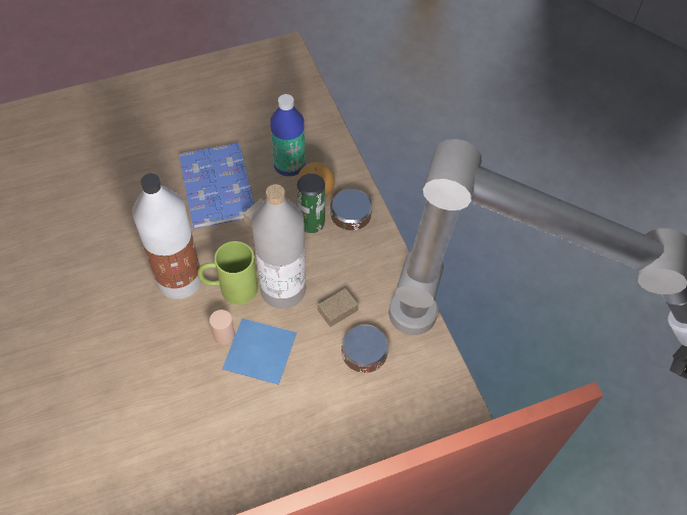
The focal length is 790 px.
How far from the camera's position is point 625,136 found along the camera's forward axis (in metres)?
2.677

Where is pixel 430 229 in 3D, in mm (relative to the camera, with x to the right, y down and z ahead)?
(134, -43, 1207)

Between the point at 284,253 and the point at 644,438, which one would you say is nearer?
the point at 284,253

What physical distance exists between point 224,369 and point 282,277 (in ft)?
0.659

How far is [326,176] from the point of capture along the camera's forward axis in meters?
1.585

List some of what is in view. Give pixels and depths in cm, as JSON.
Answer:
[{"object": "box", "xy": [337, 307], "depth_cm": 147.0}, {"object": "bottle", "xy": [167, 238], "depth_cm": 132.9}, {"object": "can", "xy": [364, 348], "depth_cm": 141.6}]

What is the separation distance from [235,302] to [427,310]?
0.363m

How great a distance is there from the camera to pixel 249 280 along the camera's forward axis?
1.446 metres

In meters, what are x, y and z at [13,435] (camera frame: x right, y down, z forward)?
(-0.568, 0.307, 1.351)

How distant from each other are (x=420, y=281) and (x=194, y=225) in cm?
50.6

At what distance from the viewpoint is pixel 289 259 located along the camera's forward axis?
1.353m

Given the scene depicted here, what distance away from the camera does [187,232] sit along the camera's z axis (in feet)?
4.486

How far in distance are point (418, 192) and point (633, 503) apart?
1102 mm

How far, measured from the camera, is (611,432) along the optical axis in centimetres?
211.6

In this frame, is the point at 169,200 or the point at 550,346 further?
the point at 550,346

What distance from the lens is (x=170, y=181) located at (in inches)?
64.98

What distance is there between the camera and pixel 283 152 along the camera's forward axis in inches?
63.01
